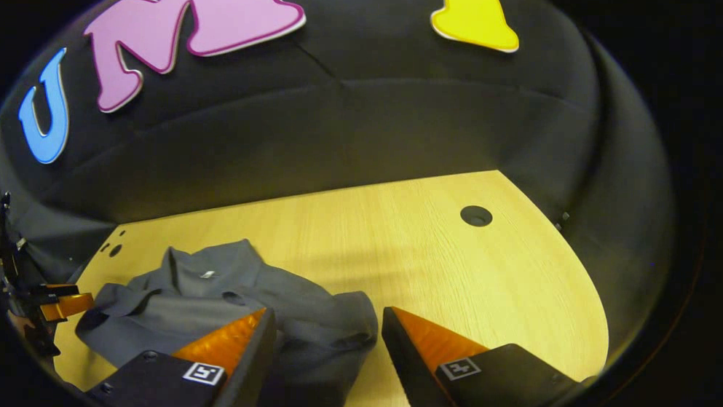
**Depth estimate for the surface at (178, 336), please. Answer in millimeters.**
178 mm

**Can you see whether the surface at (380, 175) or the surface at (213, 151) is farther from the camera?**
the surface at (380, 175)

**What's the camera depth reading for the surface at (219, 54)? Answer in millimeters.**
193 mm

